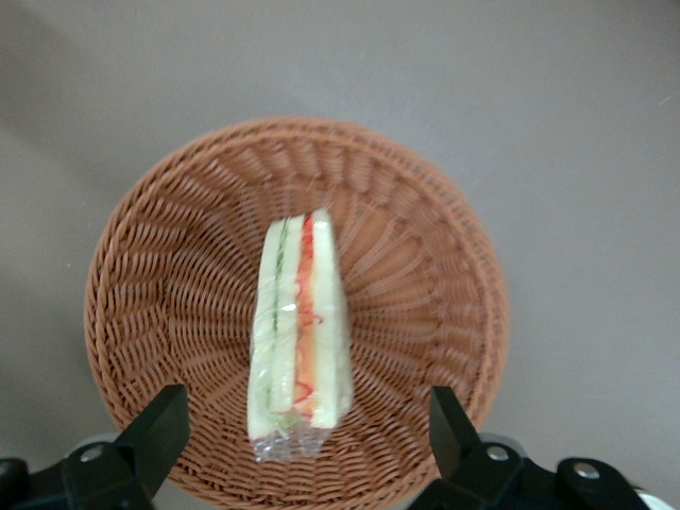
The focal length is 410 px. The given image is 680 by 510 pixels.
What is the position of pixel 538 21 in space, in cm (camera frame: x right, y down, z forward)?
(14.6, -17.8, 30.5)

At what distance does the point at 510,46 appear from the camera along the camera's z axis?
1.010 ft

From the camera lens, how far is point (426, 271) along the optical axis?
0.32 m

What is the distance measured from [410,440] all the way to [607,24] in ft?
1.14

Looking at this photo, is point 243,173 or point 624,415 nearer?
point 243,173

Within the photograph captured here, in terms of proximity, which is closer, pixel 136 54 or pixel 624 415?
pixel 136 54

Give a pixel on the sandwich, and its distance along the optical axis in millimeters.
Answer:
(300, 340), 233 millimeters

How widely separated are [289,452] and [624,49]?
0.36 metres

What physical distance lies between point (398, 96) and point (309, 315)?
0.601ft

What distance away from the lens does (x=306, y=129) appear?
261 mm

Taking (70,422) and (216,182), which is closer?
(216,182)

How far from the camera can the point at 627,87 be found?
31.2cm

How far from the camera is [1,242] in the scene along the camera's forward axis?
1.083 feet

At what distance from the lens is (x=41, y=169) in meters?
0.32

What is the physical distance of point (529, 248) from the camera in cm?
33.1

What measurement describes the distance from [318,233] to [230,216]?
0.08 m

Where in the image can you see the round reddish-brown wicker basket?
[139, 276]

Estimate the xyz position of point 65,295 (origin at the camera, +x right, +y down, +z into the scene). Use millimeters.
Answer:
(-228, 29, 337)

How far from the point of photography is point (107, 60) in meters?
0.31
